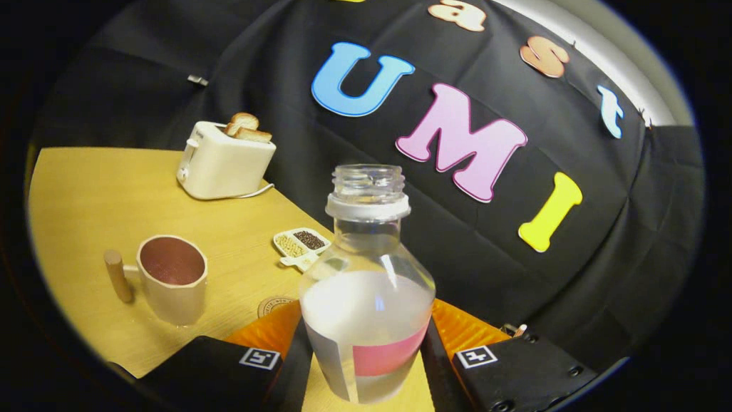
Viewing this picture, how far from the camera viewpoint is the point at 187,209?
390 millimetres

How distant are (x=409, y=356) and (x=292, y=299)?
0.276 meters

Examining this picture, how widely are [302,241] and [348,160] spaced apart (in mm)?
337

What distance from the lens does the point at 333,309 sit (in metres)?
0.083

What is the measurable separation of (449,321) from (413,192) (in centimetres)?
59.1

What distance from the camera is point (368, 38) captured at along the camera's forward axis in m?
0.631

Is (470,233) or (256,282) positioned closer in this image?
(256,282)

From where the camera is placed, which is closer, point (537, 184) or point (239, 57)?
point (537, 184)

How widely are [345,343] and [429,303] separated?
4.1 cm

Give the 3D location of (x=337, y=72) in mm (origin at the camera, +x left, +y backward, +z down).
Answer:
(100, -671, -521)

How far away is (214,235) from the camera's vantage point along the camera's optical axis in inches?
14.51

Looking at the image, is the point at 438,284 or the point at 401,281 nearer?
the point at 401,281

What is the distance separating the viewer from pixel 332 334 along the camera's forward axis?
0.267ft

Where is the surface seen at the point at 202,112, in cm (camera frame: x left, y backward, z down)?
(76.0, -79.8, -48.4)

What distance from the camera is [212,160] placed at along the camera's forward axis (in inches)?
15.42

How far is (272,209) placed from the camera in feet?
1.920

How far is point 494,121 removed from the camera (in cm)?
59.2
